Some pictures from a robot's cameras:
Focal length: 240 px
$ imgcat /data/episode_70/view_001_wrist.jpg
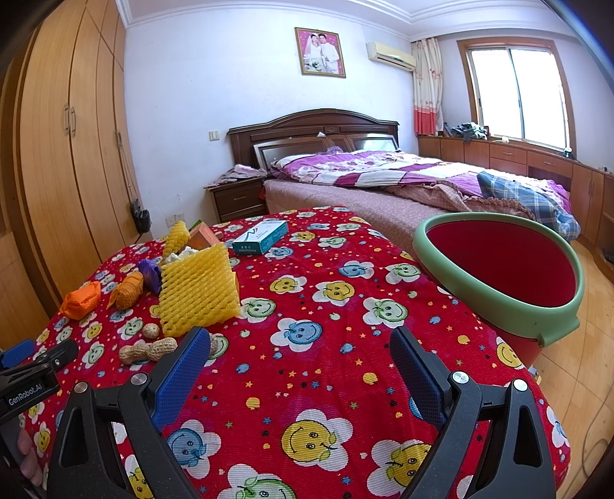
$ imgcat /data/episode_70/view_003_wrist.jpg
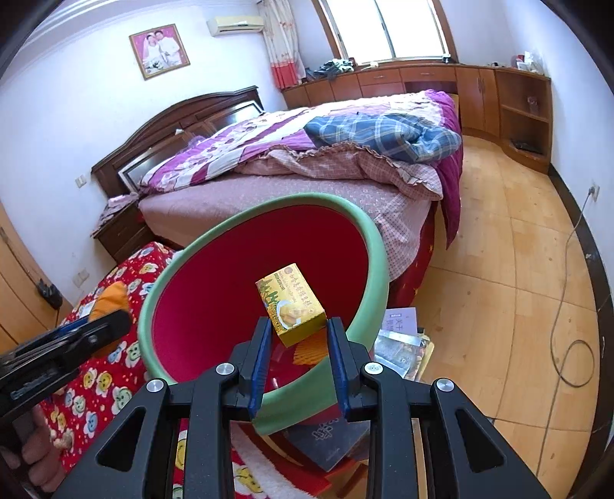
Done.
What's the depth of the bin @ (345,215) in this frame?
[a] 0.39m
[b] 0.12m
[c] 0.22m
c
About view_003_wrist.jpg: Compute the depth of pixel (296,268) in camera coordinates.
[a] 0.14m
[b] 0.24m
a
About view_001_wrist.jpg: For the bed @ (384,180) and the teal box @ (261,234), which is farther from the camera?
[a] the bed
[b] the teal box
a
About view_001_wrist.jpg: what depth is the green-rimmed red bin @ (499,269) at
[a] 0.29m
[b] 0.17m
a
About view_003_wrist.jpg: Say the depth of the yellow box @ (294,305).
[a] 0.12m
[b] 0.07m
a
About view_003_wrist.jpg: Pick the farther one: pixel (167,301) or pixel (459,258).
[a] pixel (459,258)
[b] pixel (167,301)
a
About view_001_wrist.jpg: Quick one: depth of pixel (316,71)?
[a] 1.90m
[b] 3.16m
a
